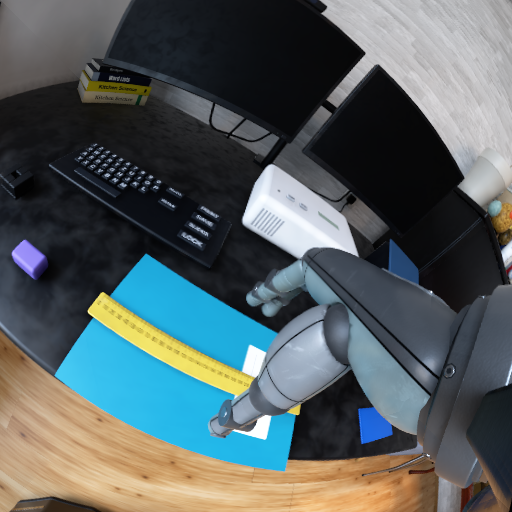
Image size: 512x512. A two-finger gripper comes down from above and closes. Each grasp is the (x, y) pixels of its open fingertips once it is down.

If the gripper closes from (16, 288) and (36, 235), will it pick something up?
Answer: Yes

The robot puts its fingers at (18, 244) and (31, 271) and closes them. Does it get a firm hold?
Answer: No

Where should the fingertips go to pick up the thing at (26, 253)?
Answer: [[18, 277], [42, 249]]

